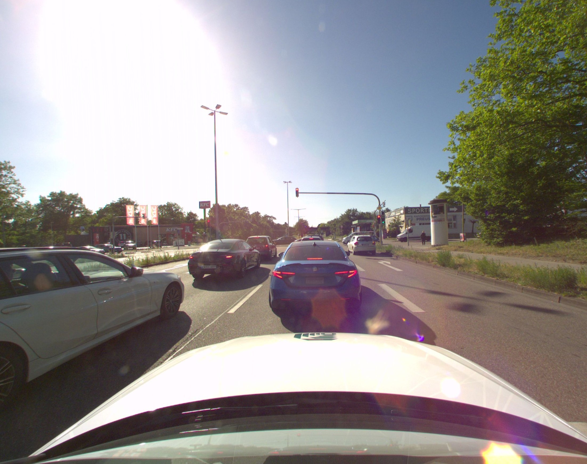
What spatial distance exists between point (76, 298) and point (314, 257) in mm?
3310

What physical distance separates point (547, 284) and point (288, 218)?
187ft

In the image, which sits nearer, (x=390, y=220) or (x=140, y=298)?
(x=140, y=298)

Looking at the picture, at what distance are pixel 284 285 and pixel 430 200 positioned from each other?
21564 millimetres

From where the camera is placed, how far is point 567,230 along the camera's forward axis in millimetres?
12011

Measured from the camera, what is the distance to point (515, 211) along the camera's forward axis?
12.9m

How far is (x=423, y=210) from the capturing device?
173 feet

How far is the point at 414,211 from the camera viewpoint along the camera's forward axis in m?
52.9

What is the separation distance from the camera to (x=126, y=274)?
4268 mm

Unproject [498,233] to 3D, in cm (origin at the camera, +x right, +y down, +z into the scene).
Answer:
(1196, 10, 1412)

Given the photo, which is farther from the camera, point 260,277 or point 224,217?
point 224,217

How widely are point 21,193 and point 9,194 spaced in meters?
1.49

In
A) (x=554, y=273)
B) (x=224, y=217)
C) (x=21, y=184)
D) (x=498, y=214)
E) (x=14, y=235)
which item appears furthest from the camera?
(x=14, y=235)

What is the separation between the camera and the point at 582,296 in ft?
16.5

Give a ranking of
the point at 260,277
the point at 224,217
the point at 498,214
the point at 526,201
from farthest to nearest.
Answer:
the point at 224,217 → the point at 498,214 → the point at 526,201 → the point at 260,277

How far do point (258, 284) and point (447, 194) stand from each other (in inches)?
3298

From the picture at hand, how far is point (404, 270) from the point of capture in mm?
10815

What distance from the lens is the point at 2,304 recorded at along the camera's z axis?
8.31 ft

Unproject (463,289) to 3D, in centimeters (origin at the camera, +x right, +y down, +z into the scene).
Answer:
(474, 157, 684)

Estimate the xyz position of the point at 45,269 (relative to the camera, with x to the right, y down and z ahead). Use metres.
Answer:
(-3.92, 0.59, 4.41)

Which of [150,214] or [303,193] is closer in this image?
[303,193]

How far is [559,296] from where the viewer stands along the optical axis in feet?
17.5

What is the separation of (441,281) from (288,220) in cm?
5449
